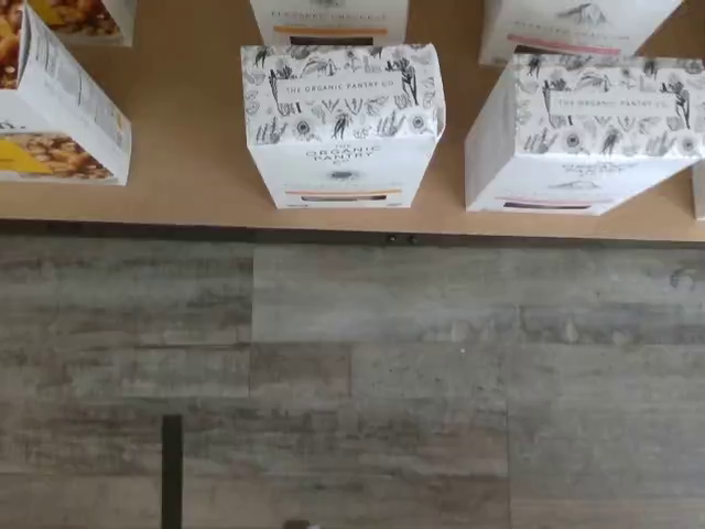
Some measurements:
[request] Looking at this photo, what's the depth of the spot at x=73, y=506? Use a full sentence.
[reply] The estimated depth of the spot at x=73, y=506 from the camera is 623 millimeters.
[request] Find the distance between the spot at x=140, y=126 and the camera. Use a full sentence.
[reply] Measured from the camera, the spot at x=140, y=126 is 596 millimeters away.
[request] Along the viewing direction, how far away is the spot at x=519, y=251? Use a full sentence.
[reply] Judging by eye, the spot at x=519, y=251 is 663 millimeters from the camera.
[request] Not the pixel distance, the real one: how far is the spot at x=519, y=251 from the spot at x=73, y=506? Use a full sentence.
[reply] distance from the spot at x=519, y=251 to the spot at x=73, y=506 is roughly 490 millimeters
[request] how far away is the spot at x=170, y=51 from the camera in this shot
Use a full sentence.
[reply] The distance from the camera to the spot at x=170, y=51 is 607 millimeters.
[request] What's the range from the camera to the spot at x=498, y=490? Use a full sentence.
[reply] Measured from the camera, the spot at x=498, y=490 is 630 millimeters away.
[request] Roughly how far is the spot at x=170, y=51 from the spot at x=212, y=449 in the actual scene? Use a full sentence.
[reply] A straight line from the spot at x=170, y=51 to the spot at x=212, y=449 would be 370 millimeters long.
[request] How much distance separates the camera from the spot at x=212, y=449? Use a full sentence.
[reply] The camera sees the spot at x=212, y=449 at a depth of 632 millimeters.
